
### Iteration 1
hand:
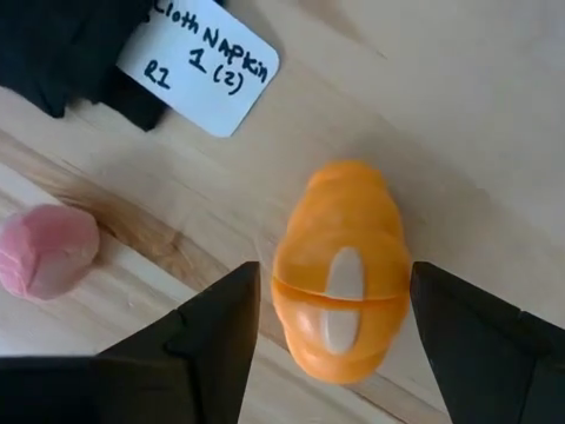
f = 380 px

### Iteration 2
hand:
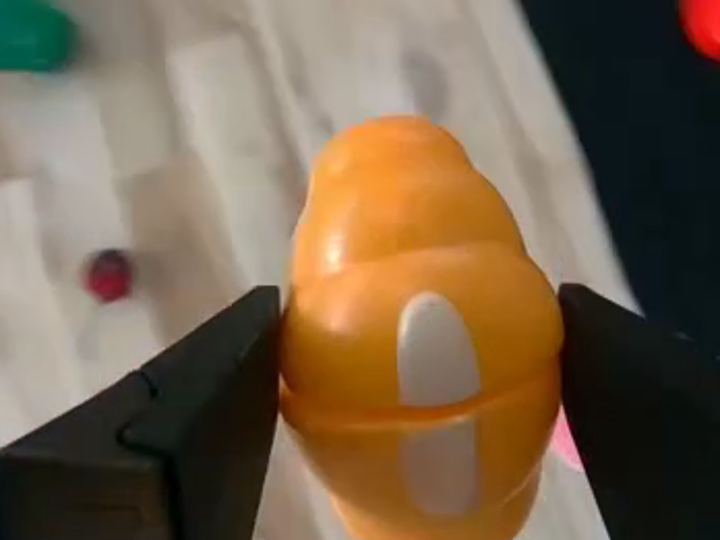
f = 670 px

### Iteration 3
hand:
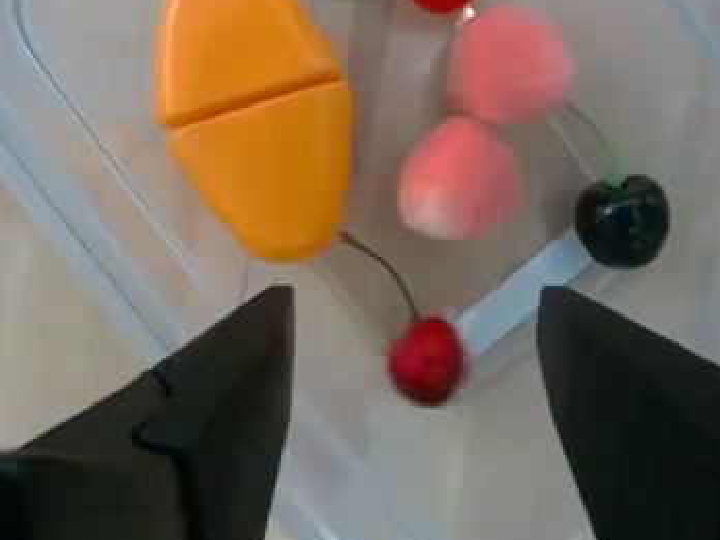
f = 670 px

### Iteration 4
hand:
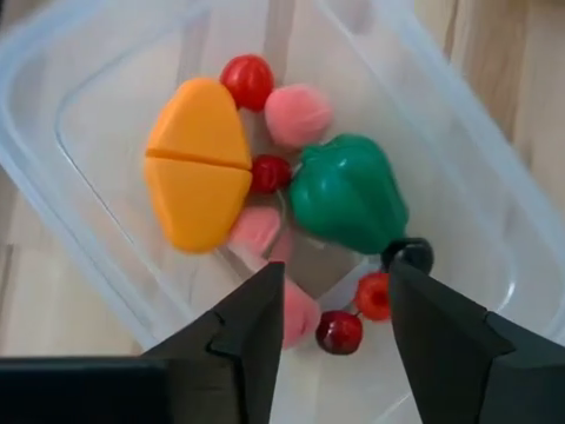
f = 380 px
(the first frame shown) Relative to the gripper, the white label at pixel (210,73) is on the left.
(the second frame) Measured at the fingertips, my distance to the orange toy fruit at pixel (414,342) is 2.5 cm.
